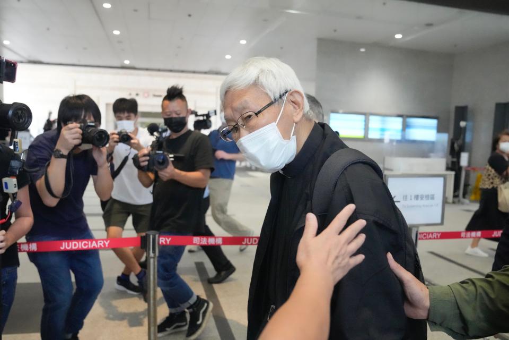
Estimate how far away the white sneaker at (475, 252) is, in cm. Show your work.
Edge pixels: (465, 250), (488, 255)
True size across the view ≈ 29.6 cm
Size in pixels = √((488 − 465)² + (255 − 250)²) = 24 px
Focal length ≈ 370 px
Depth = focal length × true size / size in pixels = 370 × 29.6 / 24 = 456.3 cm
